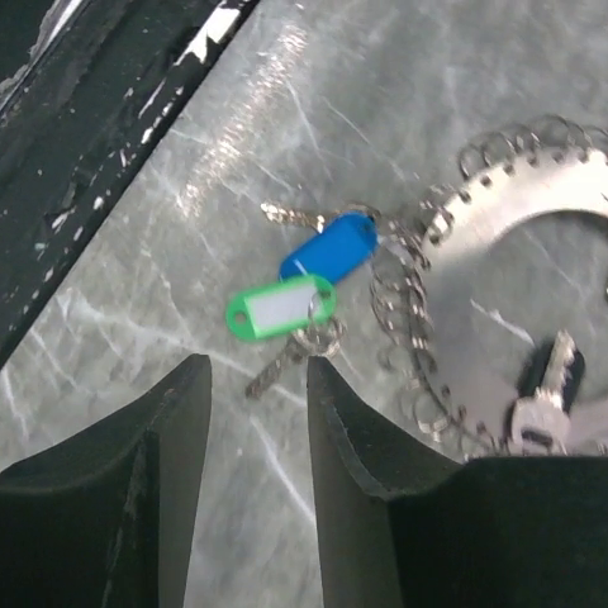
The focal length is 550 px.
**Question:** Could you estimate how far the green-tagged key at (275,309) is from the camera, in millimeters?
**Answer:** 242 millimeters

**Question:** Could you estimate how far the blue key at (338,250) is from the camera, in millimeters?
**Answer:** 242 millimeters

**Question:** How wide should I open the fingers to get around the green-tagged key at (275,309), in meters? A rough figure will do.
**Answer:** 0.02 meters

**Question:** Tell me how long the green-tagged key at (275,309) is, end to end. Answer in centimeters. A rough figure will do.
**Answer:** 5 centimeters

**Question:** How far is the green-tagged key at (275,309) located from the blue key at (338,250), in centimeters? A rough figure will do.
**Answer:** 4 centimeters

